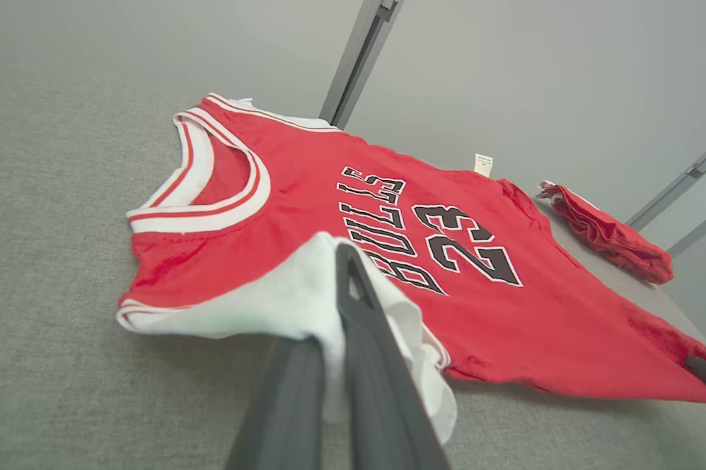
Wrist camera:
<question>Jaw opening for the garment @ column 618, row 243? Tell me briefly.</question>
<answer>Width-wise, the garment @ column 618, row 243 comes in at 4.6 centimeters.</answer>
<question>What's the distance to the white cloth @ column 301, row 304 from the camera position? Use a full sentence.</question>
<answer>From the lens, the white cloth @ column 301, row 304 is about 7.9 centimeters away.</answer>
<question>If I drew a straight line from the white cloth @ column 301, row 304 to the garment @ column 618, row 243, how long would it be? Use a full sentence.</question>
<answer>The 3D distance between the white cloth @ column 301, row 304 and the garment @ column 618, row 243 comes to 52.1 centimeters.</answer>
